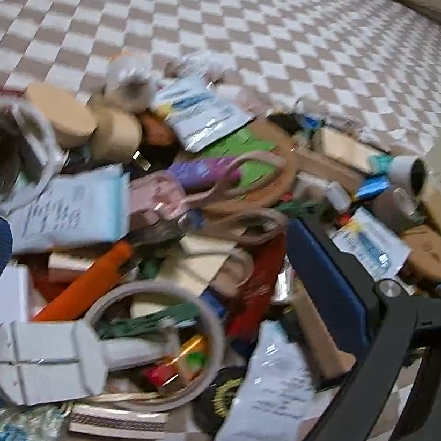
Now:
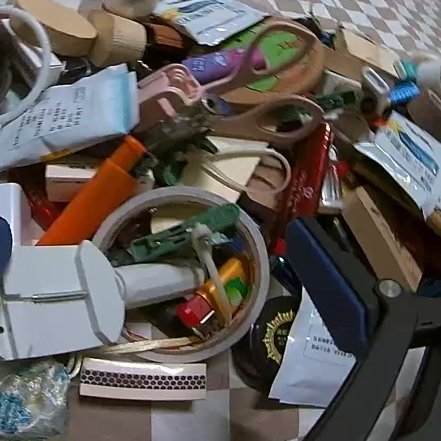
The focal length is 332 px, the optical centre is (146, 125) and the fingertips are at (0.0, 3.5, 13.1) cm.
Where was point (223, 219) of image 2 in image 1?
[187, 313]
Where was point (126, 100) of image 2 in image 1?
[118, 207]
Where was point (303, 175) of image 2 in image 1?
[262, 273]
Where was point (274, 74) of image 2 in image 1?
[245, 192]
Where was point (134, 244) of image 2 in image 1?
[117, 323]
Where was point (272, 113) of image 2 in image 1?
[241, 221]
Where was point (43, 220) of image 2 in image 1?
[44, 294]
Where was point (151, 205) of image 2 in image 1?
[132, 293]
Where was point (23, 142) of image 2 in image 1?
[31, 234]
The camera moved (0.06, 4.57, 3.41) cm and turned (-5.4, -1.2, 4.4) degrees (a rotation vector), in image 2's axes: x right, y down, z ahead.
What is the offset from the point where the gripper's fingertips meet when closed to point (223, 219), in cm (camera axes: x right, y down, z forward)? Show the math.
Match in image 1: (187, 313)
Lens distortion: too large to triangulate
Estimated depth ≈ 13.6 cm
Right of the camera ≈ 3.3 cm
Down from the camera ≈ 4.1 cm
Offset = (right, down, depth) − fingertips = (3.3, 4.1, 13.6) − (0.0, 3.5, 13.1) = (3.3, 0.6, 0.5) cm
Between the fingers? maybe
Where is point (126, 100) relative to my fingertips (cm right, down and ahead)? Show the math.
Match in image 1: (118, 207)
Lens distortion: small
Corrected for the turn = (118, 207) rotated by (5.4, 1.2, -4.4) degrees = (131, 176)
Shift in y = 176 − 100 = 76 px
Pixels from centre = 176 − 125 = 51 px
Depth = (focal length × move down − pixels from centre × move ahead) / shift = (332 × 4.57 − 51 × 3.41) / 76 = (1517.24 − 173.91) / 76 = 1343.33 / 76 = 17.7 cm
Right of the camera = (x − centre x) × depth / focal length = (126 − 146) × 17.7 / 332 = -1.1 cm
Down from the camera = (y − centre y) × depth / focal length = (100 − 125) × 17.7 / 332 = -1.3 cm
Offset = (right, down, depth) − fingertips = (-1.1, -1.3, 17.7) − (0.0, 3.5, 13.1) = (-1.1, -4.8, 4.6) cm
Between the fingers? no
